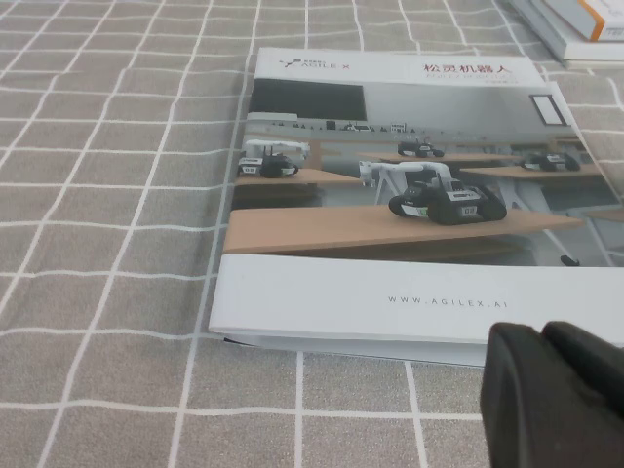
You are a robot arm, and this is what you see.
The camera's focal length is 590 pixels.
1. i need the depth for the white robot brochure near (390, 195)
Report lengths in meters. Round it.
0.31 meters, roughly.
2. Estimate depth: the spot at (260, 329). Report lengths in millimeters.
Its depth is about 246 millimeters.
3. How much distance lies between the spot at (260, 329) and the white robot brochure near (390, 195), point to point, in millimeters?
I'd say 107 millimeters.
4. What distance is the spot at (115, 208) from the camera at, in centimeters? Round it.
It's 35 centimeters away.
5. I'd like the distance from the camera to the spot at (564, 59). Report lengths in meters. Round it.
Depth: 0.47 meters.
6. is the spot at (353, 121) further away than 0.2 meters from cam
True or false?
true
